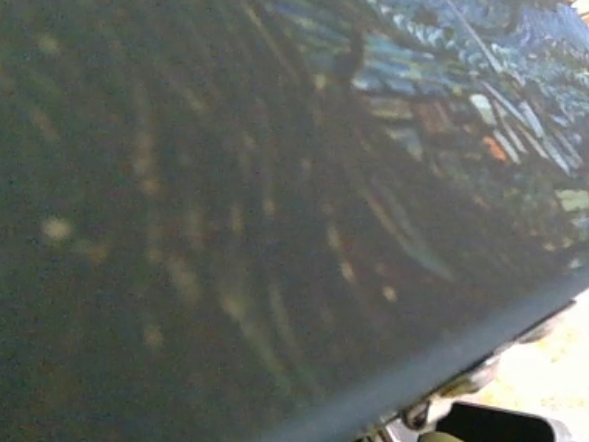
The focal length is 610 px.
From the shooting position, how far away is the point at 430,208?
7.0 cm

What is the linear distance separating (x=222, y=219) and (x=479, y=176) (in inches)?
1.43

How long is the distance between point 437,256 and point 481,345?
0.011 meters

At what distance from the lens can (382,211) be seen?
0.067 metres

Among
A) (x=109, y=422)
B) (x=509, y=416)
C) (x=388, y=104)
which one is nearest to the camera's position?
(x=109, y=422)

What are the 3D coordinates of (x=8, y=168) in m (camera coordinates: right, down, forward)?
(-0.023, -0.004, 0.053)

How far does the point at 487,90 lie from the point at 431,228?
3.1 centimetres

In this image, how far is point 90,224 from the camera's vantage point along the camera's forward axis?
0.175 ft

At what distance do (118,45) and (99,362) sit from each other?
0.031m

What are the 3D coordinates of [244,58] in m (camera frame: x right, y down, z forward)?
(-0.005, -0.017, 0.068)

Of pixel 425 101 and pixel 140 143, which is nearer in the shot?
pixel 140 143

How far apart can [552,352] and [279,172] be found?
65.5cm

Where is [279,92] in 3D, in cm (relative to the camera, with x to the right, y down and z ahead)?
(-0.1, -1.4, 6.8)

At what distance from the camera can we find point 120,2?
6.4cm

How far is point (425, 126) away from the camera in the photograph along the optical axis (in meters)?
0.077

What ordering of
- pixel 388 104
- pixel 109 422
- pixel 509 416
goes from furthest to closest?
pixel 509 416 → pixel 388 104 → pixel 109 422

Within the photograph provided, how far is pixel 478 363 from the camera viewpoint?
65 mm

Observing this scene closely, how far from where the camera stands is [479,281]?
2.65 inches

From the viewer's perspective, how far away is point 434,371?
0.060 metres

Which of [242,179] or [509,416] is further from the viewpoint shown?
[509,416]

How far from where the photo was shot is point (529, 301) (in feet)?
0.228

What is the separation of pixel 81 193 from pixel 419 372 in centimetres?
3.5
